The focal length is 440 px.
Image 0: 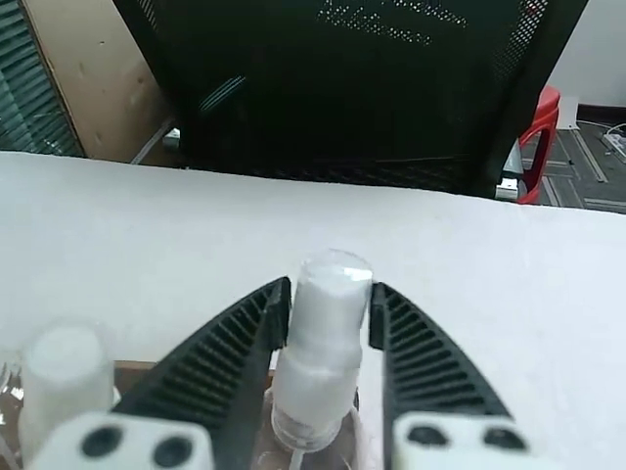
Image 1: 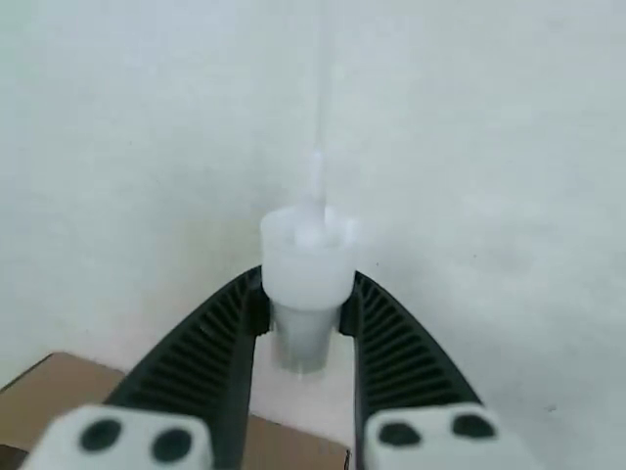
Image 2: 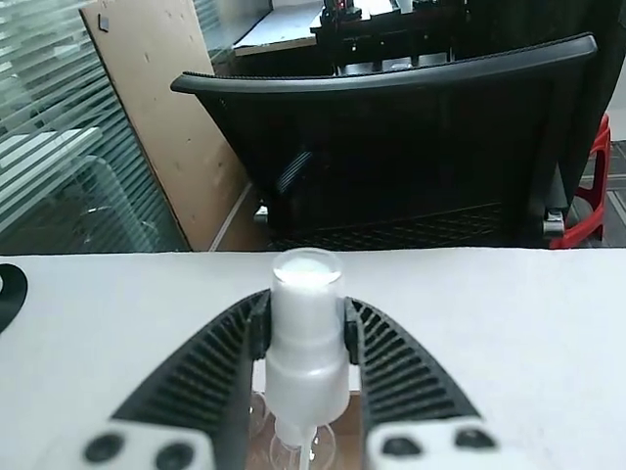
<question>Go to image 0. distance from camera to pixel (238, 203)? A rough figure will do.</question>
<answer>359 millimetres</answer>
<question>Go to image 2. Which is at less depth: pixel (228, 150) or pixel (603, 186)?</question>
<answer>Pixel (603, 186)</answer>
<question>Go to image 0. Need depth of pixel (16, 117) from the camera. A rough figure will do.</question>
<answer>1027 millimetres</answer>
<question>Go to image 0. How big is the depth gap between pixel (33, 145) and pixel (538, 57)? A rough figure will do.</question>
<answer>683 millimetres</answer>
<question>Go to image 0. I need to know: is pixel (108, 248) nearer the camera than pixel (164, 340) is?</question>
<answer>No</answer>
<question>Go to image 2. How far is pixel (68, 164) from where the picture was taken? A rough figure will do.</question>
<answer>1045 millimetres</answer>
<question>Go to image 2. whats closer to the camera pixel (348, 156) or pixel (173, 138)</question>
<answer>Pixel (348, 156)</answer>
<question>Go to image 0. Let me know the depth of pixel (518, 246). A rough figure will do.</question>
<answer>317 millimetres</answer>
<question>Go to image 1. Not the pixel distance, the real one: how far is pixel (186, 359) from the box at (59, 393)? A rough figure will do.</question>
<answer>152 millimetres</answer>
